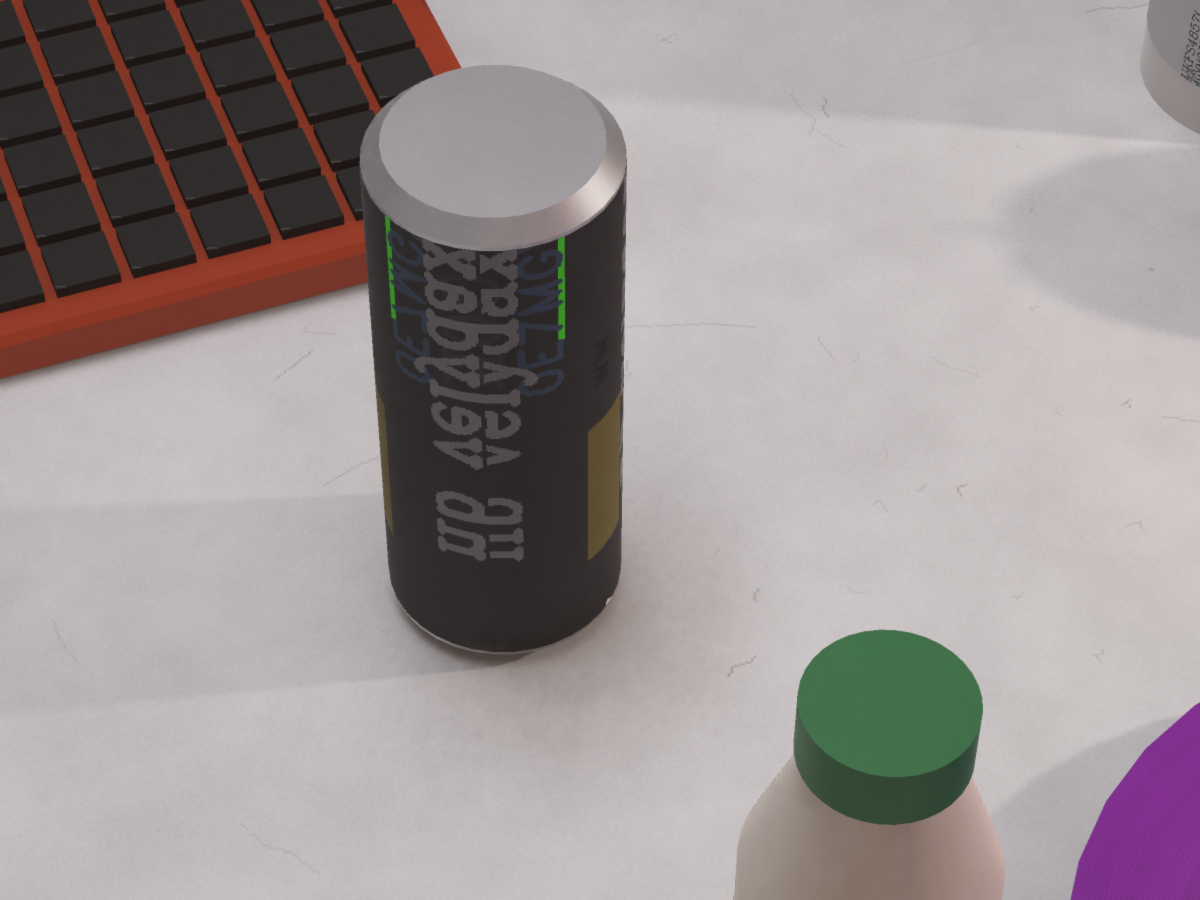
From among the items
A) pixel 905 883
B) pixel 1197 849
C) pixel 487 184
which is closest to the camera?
pixel 905 883

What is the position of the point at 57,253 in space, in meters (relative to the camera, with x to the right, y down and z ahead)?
(-0.133, -0.048, 0.756)

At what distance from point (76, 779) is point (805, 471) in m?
0.186

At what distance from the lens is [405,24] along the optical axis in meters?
0.815

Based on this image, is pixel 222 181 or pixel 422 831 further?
pixel 222 181

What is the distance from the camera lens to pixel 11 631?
699 mm

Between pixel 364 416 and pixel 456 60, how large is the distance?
0.118 meters

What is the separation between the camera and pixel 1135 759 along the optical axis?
676 millimetres

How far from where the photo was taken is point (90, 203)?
30.25 inches

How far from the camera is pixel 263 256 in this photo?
76.0cm

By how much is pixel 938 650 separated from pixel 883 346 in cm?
26.0

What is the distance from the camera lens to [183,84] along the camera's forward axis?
0.799 metres

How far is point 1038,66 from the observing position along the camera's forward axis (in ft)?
2.725

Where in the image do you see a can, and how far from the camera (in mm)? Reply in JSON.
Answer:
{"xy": [498, 352], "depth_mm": 618}

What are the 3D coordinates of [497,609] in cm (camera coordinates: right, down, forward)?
(-2.2, 3.5, 67.8)

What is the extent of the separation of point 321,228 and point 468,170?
0.167 meters

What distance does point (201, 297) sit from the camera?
754 mm

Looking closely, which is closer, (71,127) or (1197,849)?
(1197,849)
